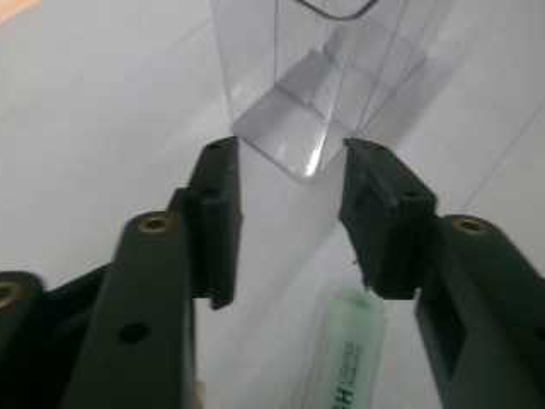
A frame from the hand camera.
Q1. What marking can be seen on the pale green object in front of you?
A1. dark printed lettering

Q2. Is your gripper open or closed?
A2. open

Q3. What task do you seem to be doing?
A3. perhaps putting a highlighter into a clear container

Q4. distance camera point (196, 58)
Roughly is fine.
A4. 23cm

